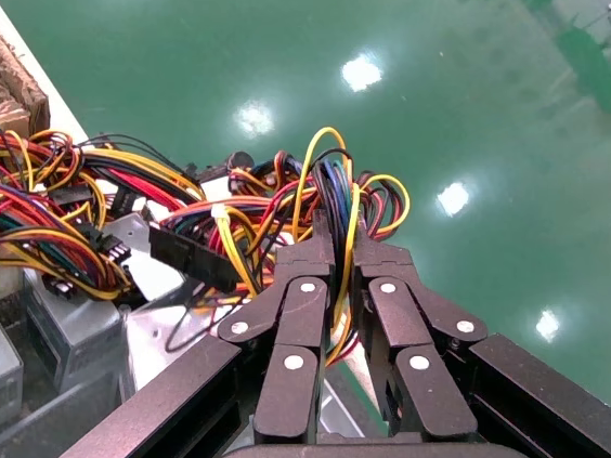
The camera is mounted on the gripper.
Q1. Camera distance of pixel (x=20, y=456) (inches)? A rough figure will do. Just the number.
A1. 14

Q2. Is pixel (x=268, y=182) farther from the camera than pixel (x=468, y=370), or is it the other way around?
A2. pixel (x=268, y=182)

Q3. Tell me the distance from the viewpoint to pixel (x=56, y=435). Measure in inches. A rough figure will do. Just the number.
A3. 15

